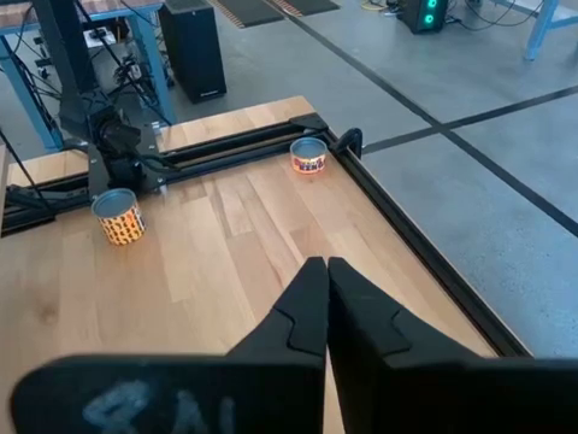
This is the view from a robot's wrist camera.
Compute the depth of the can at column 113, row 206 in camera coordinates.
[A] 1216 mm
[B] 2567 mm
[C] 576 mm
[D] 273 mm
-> [C]
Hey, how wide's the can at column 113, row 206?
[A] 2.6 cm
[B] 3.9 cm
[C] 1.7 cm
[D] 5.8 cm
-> [D]
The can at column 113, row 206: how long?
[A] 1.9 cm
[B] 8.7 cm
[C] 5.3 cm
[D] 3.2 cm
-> [B]
